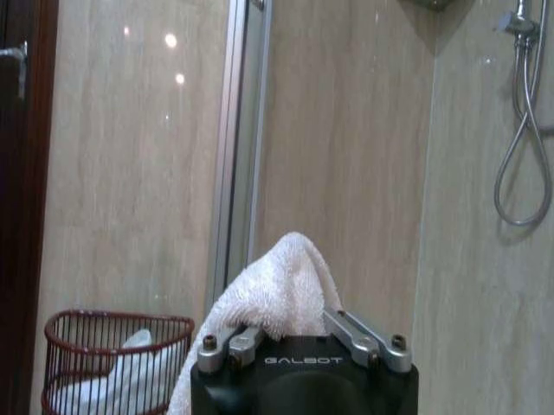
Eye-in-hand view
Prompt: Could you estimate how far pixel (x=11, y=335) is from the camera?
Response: ~83.0 cm

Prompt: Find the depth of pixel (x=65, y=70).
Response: ~85.9 cm

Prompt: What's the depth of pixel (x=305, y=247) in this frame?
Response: ~19.3 cm

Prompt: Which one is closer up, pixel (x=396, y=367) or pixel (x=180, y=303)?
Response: pixel (x=396, y=367)

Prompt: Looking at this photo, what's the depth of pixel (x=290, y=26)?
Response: ~103.6 cm

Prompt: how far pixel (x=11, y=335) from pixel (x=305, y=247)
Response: ~107.4 cm

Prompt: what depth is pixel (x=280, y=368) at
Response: ~12.1 cm

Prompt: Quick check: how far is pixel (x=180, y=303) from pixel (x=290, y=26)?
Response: ~84.5 cm

